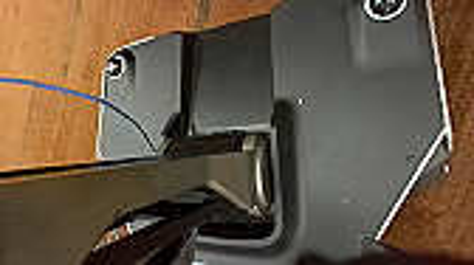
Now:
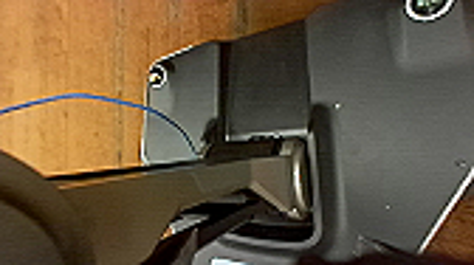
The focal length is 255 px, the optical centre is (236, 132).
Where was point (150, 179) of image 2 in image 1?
on the gripper
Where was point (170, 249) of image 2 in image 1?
on the gripper
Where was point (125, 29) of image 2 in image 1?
out of view
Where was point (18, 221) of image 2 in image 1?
on the gripper
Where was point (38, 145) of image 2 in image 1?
out of view
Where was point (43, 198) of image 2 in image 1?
on the gripper
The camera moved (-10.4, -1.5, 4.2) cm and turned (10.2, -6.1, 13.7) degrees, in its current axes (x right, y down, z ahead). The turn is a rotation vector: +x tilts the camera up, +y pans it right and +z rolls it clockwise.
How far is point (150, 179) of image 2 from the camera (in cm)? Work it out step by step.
Same point in image 1: it moves with the camera, so can't triangulate
Depth by eye: about 16.8 cm
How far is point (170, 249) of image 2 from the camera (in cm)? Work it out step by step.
Same point in image 1: it moves with the camera, so can't triangulate
Depth by eye: about 12.5 cm
